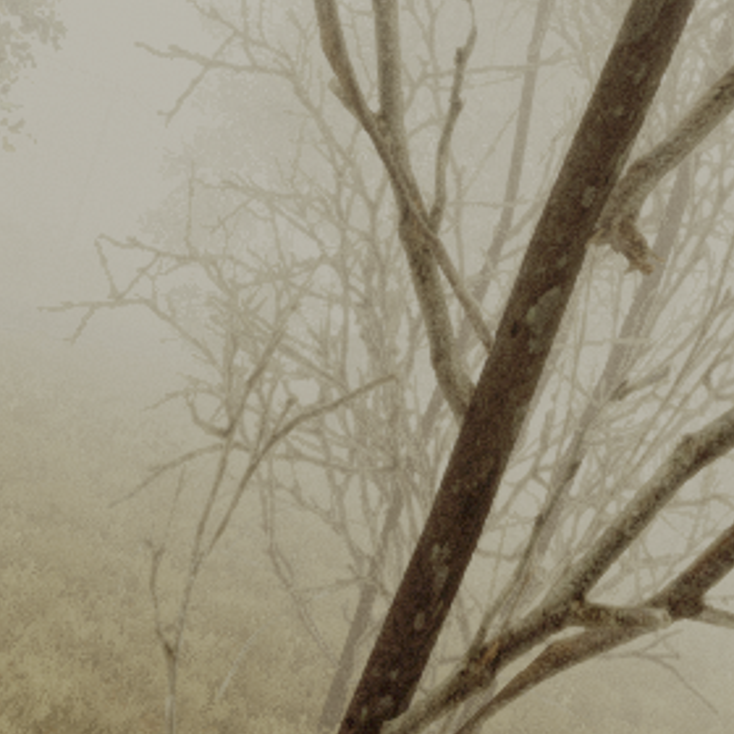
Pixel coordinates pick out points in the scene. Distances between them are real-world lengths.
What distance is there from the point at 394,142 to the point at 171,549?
8761mm

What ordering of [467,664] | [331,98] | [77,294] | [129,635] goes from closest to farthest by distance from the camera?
[467,664] → [129,635] → [331,98] → [77,294]

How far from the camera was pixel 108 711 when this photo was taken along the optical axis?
6070 mm

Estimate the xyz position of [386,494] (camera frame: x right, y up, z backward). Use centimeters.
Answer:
(10, -103, -701)

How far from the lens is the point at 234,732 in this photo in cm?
679

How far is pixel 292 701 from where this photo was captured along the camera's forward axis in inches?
304

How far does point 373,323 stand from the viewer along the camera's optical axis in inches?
271

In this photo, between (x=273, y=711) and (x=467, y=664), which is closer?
(x=467, y=664)

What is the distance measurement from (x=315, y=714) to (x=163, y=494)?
494cm

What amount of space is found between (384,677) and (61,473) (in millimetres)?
10774

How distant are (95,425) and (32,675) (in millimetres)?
9984

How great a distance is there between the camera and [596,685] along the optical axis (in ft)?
34.2

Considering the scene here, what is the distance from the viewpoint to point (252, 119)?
1980 centimetres

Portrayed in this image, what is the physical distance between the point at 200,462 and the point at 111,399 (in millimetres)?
2475

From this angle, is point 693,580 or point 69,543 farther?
point 69,543

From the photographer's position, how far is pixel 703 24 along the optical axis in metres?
5.93

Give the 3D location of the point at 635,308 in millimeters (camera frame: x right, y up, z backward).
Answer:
(1897, 443, -6716)

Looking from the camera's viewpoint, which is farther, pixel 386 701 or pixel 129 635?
pixel 129 635

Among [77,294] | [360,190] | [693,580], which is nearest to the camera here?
[693,580]

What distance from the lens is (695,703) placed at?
12.4 meters

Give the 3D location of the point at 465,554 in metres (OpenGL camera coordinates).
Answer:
(0.22, -0.45, -2.13)
